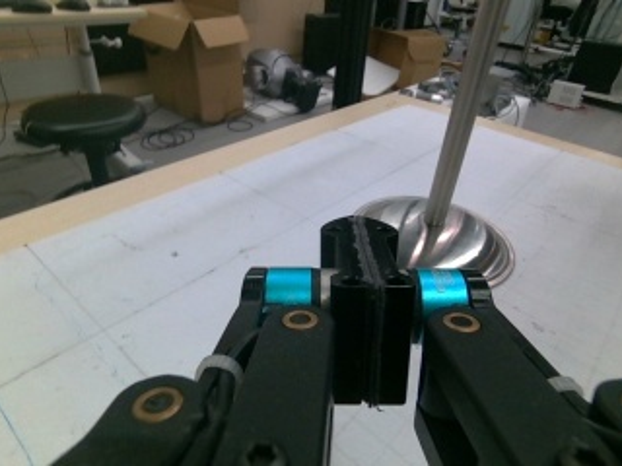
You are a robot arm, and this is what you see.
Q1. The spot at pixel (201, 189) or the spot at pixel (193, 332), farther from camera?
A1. the spot at pixel (201, 189)

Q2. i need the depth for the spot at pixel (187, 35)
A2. ~2.06 metres

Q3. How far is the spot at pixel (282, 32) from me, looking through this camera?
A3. ~3.11 metres

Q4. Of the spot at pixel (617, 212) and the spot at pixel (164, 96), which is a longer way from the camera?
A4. the spot at pixel (164, 96)

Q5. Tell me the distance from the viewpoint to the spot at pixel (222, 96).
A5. ~2.31 metres

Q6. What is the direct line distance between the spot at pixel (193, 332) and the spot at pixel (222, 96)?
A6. ~2.22 metres

